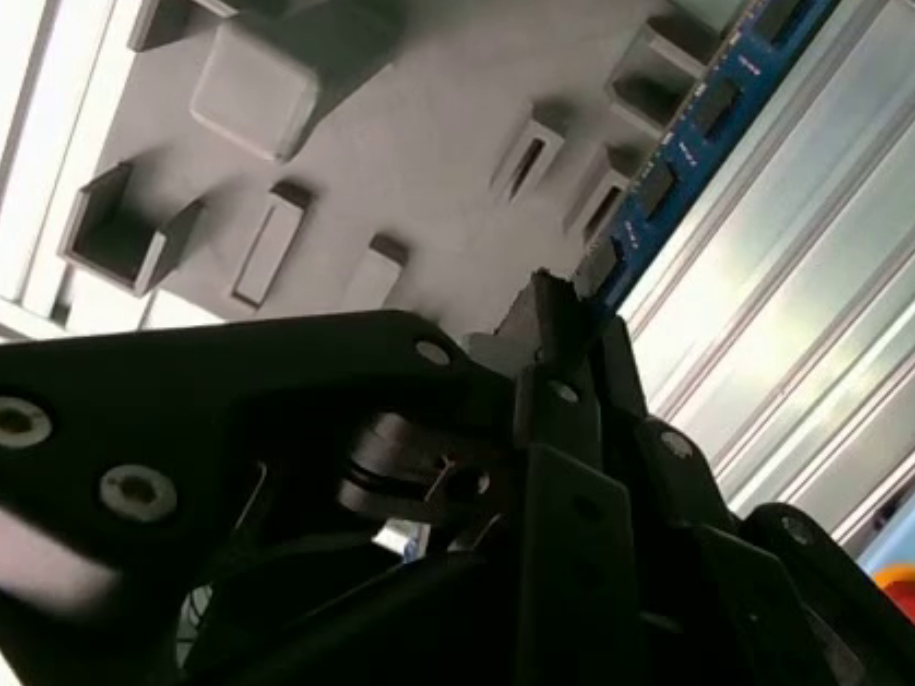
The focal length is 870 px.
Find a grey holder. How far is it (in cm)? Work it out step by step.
Location: (108, 241)
Edge pixels: (74, 201), (182, 253)
Apparent size = √((182 - 74)² + (253 - 201)²) = 120 px
True size ≈ 4.6 cm
Distance from the camera = focal length × true size / apparent size = 870 × 4.6 / 120 = 33.3 cm
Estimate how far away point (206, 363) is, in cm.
9.1
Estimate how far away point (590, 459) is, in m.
0.108
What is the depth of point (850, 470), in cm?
43.2
